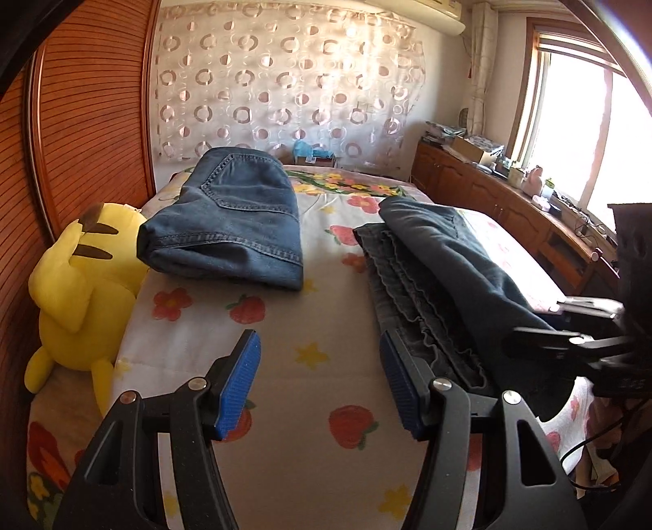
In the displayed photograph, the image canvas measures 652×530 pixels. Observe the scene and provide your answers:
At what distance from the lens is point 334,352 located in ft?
0.641

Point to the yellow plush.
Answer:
(78, 293)

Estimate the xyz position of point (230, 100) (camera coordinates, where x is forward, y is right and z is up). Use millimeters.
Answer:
(1486, -674, 1312)

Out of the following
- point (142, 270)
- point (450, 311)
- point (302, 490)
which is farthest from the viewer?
point (142, 270)

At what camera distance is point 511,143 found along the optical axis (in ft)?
4.434

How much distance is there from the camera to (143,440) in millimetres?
49

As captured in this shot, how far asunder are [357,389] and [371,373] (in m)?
0.018

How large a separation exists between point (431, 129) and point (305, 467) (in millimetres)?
2387

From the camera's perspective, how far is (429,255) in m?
0.207

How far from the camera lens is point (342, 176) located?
1.344 meters

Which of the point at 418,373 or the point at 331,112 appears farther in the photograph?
the point at 331,112

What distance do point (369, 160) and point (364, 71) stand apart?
2.647 ft

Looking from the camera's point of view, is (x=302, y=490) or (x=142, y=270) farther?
(x=142, y=270)

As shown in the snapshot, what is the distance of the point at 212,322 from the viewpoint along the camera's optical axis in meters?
0.200

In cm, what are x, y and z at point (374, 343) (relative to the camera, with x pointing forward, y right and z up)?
(20.7, 4.7, -5.9)

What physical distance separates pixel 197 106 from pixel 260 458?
2.121 m

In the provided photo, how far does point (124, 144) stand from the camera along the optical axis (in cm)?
65.3

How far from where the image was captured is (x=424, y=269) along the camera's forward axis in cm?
23.0
